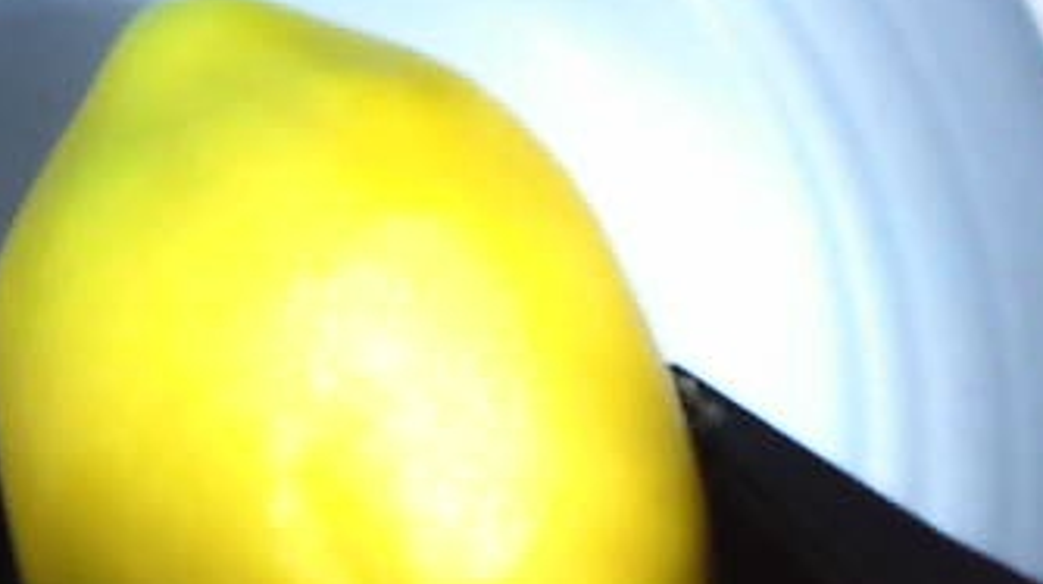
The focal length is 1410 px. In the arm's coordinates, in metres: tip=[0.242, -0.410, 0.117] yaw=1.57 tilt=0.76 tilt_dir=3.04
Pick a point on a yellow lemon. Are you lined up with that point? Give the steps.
Yellow lemon: pixel (354, 504)
Where the gripper would land if lowered straight down: (359, 416)
Offset right in the image ≈ -0.004 m
Offset up in the image ≈ -0.013 m
Image right, in the arm's axes = (cos(yaw), sin(yaw)) = (cos(1.57), sin(1.57)) = (0.001, 1.000)
Image up, in the arm's axes = (-sin(yaw), cos(yaw)) = (-1.000, 0.001)
Move = offset right × image right + offset up × image up = -0.004 × (0.001, 1.000) + (-0.013) × (-1.000, 0.001) = (0.013, -0.004) m
New position = tip + move = (0.242, -0.410) + (0.013, -0.004) = (0.255, -0.414) m
Distance to move = √(0.013² + (-0.004)²) = 0.014 m
Lined up (within 0.02 m)? 0.014 < 0.02, so yes
